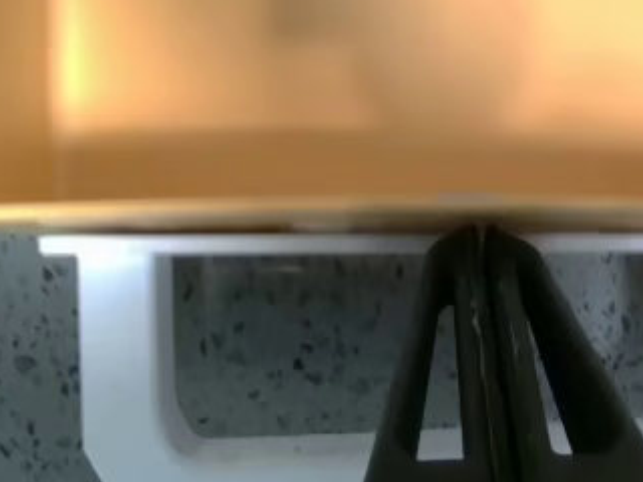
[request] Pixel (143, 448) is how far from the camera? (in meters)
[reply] 0.139 m
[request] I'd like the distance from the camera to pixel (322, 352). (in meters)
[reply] 0.166 m
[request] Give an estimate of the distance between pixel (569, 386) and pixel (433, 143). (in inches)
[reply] 2.9 in
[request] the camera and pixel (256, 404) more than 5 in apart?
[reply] yes
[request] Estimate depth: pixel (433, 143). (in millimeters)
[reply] 149 mm
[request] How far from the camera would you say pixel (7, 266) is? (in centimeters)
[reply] 16.9 cm
